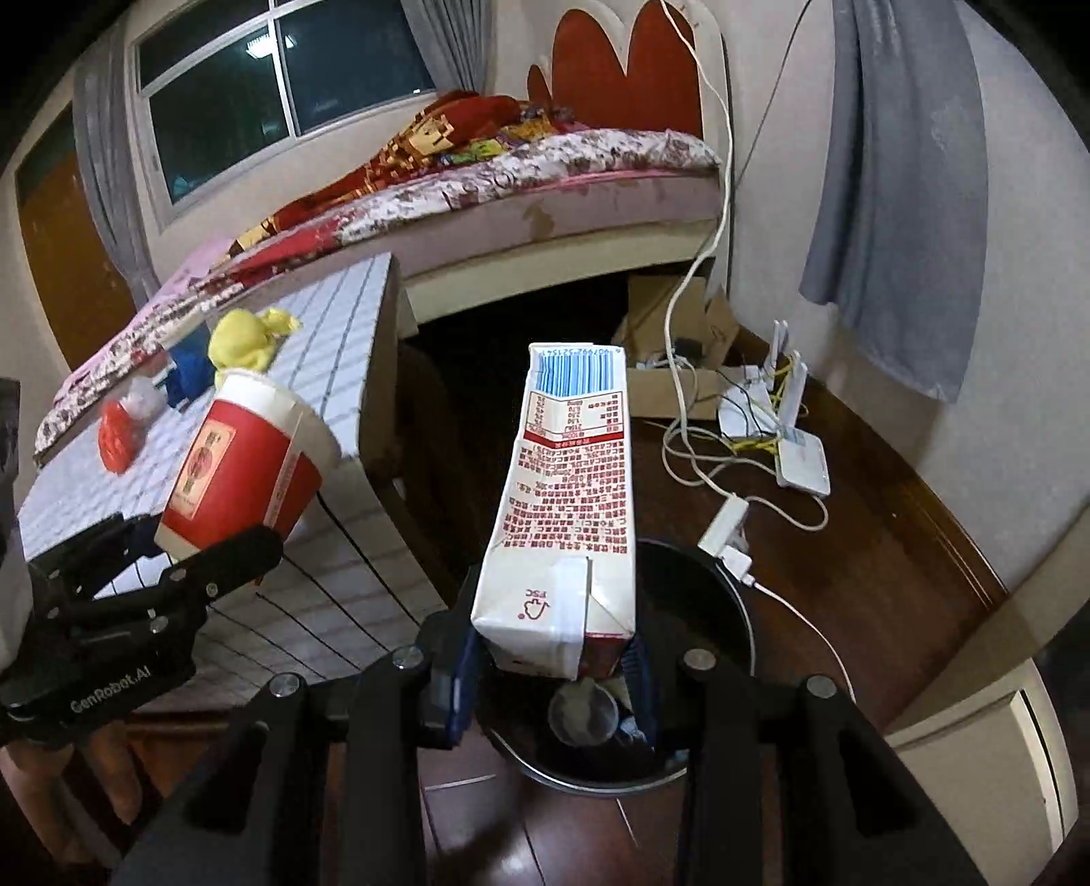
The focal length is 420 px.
What depth would a depth sensor at the camera report for the cardboard box at [554, 607] (mm)?
Answer: Around 88mm.
how wide would u say the cardboard box at [554, 607] is
(Unit: mm)
Answer: 34mm or so.
